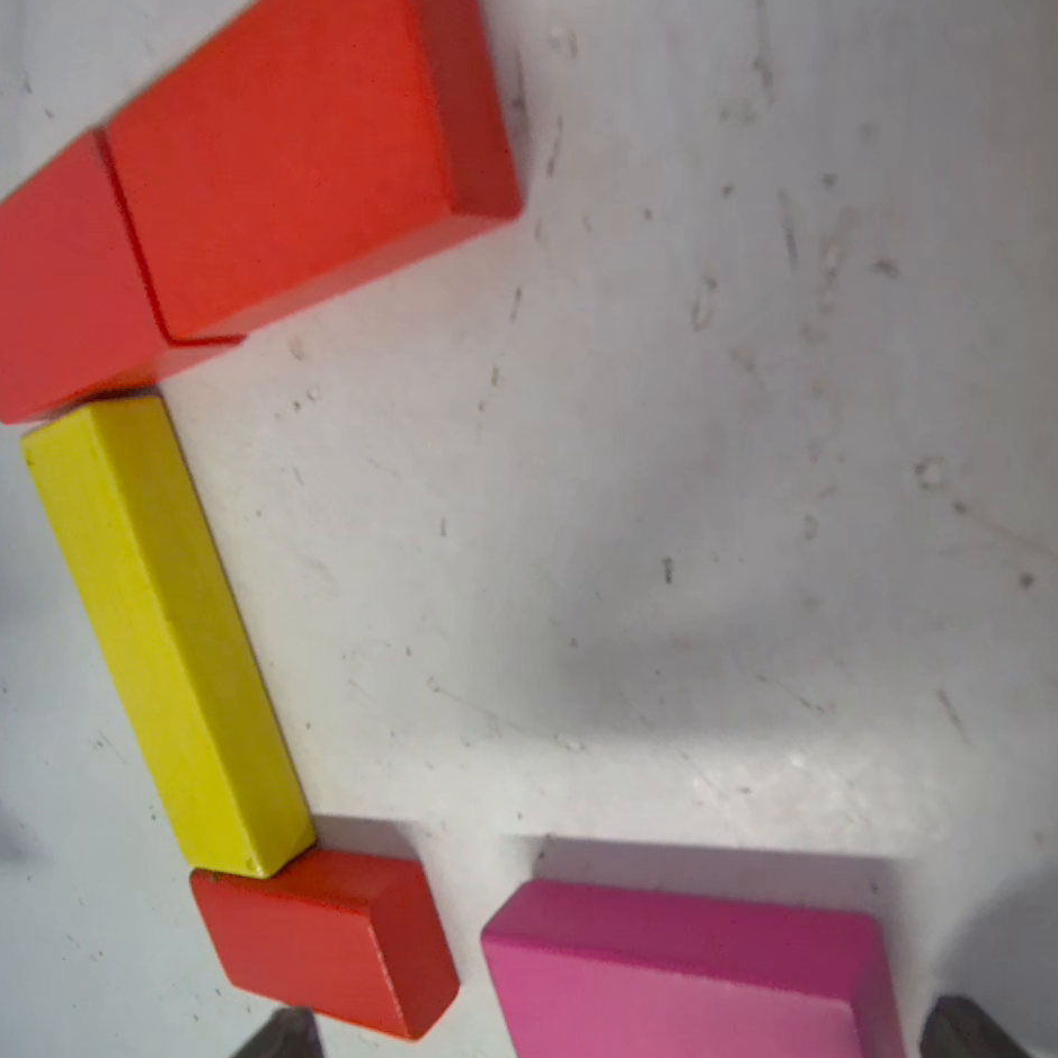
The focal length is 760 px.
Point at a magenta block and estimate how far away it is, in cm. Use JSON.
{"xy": [694, 1019], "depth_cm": 10.6}
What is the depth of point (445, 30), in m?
0.085
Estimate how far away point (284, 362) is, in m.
0.125
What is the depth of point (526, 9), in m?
0.089
